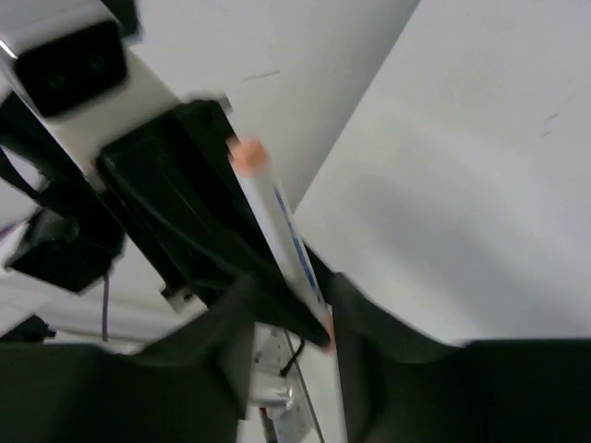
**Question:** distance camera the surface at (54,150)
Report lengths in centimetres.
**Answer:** 20.8 cm.

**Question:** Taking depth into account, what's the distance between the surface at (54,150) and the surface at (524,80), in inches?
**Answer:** 17.6 in.

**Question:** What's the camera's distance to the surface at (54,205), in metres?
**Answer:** 0.235 m.

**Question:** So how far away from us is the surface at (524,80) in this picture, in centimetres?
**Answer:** 39.5 cm.

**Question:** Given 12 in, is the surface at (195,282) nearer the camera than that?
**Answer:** Yes.

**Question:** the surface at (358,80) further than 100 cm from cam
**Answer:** No.

